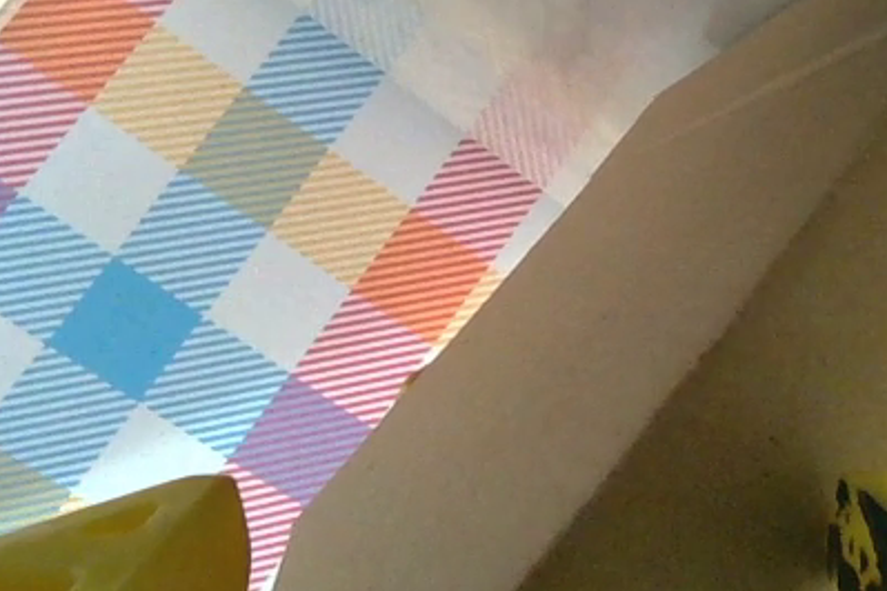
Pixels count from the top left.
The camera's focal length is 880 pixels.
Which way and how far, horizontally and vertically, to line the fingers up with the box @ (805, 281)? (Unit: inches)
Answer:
right 1.3 and up 0.6
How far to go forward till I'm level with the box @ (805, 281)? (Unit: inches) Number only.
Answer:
0.9
